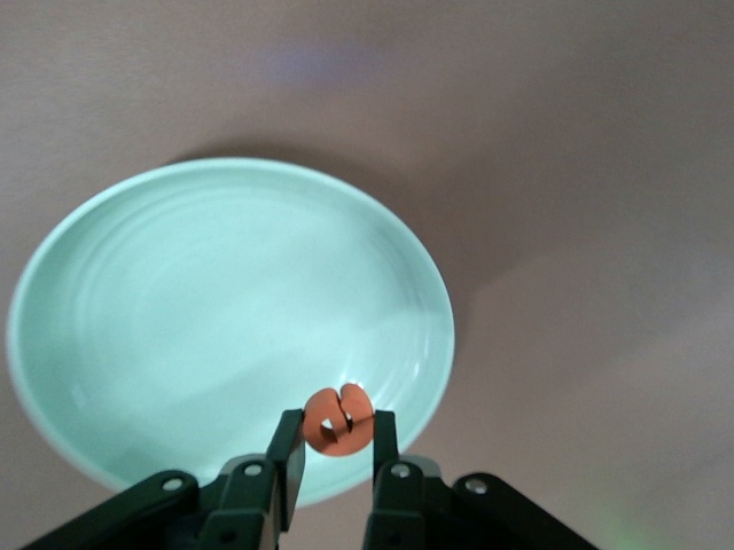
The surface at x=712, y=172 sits 22.7 cm from the camera.
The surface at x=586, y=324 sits 26.0 cm from the camera.
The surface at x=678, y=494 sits 35.7 cm from the camera.
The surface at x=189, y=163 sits 16.3 cm from the camera.
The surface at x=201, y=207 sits 19.0 cm from the camera.
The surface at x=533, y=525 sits 9.5 cm from the camera.
